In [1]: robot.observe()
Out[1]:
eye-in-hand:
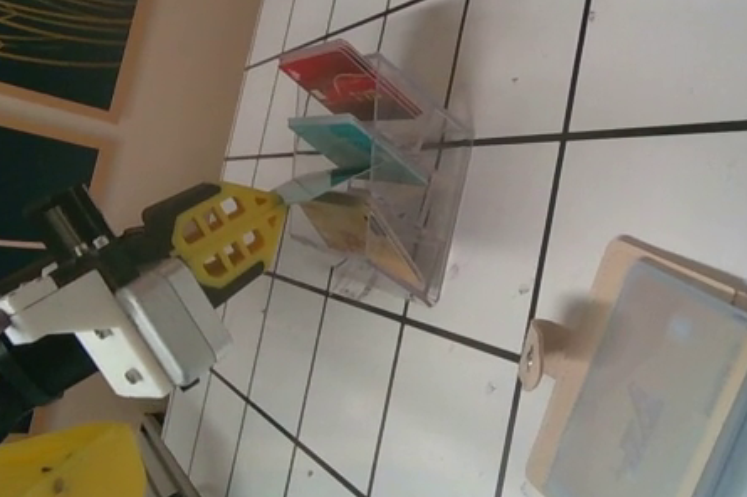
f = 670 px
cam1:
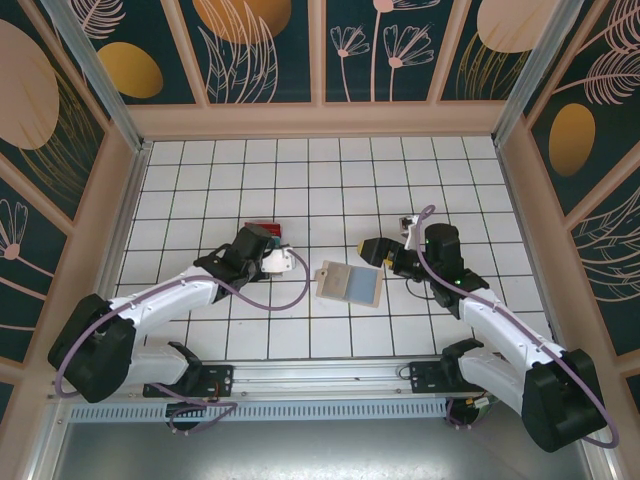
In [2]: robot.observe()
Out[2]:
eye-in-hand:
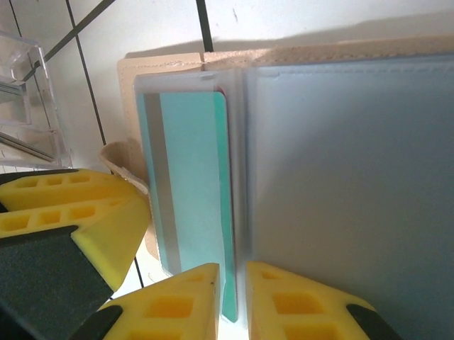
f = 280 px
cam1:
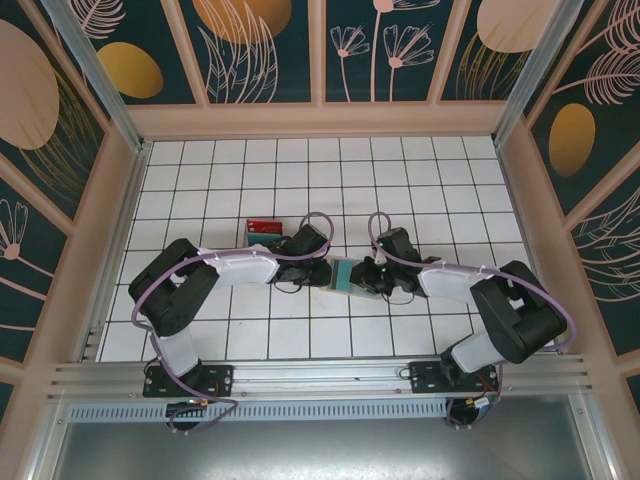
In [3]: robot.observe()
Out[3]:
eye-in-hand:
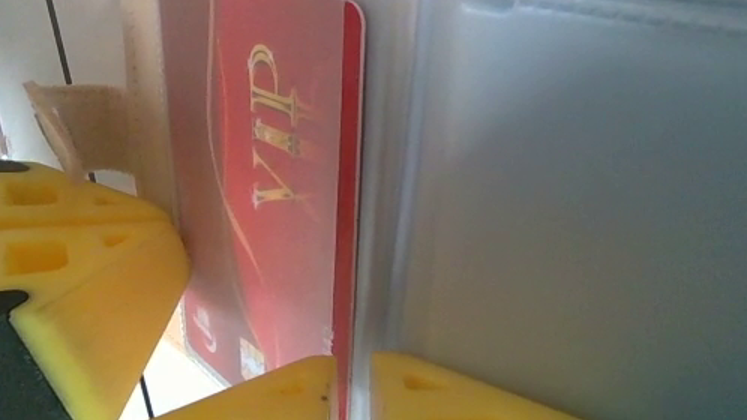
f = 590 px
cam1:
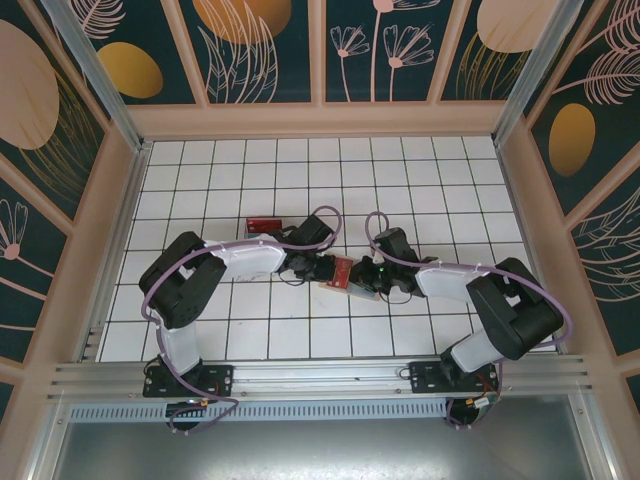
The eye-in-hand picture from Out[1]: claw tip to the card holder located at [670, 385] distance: 14.5 cm
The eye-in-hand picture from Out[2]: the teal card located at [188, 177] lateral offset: left by 1.7 cm
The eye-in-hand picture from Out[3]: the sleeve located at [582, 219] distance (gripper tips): 4.6 cm
